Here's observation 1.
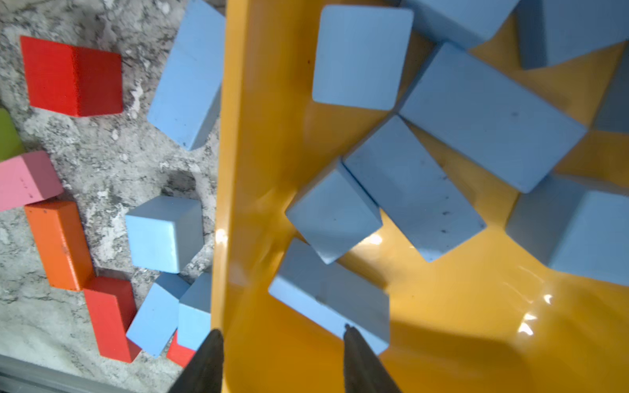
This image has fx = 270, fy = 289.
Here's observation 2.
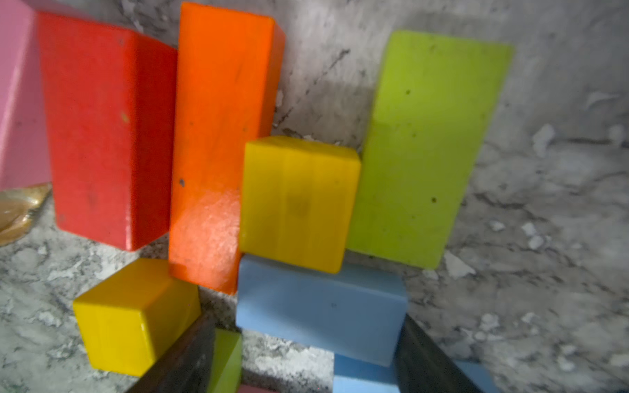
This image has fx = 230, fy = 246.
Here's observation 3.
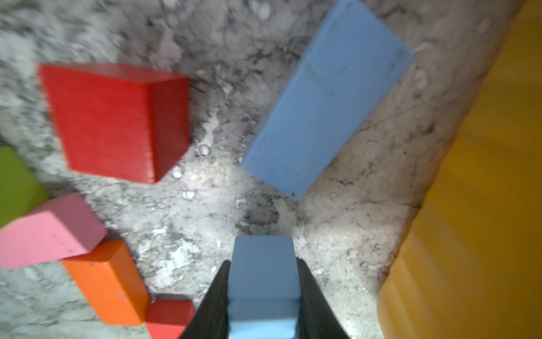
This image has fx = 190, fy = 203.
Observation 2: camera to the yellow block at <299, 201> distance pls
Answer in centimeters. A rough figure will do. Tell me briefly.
6 cm, roughly.
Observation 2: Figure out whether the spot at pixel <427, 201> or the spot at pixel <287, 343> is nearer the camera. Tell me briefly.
Going with the spot at pixel <427, 201>.
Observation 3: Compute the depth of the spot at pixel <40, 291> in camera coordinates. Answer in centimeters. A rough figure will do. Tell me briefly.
15 cm.
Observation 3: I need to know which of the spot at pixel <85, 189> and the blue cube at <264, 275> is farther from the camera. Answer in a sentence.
The spot at pixel <85, 189> is the more distant one.
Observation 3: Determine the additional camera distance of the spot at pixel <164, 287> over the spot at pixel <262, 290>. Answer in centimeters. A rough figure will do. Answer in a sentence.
The spot at pixel <164, 287> is farther by 6 cm.
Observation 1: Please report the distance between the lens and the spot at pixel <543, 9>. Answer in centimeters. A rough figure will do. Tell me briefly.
Roughly 10 cm from the viewpoint.
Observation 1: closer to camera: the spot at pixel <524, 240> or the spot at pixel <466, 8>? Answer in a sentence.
Pretty sure it's the spot at pixel <466, 8>.
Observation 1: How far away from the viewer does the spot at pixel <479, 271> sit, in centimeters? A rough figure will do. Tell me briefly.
Approximately 14 cm.
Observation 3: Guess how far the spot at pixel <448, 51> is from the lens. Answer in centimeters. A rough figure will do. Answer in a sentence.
It's 7 cm away.
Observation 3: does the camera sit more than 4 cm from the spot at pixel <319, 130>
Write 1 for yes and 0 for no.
1
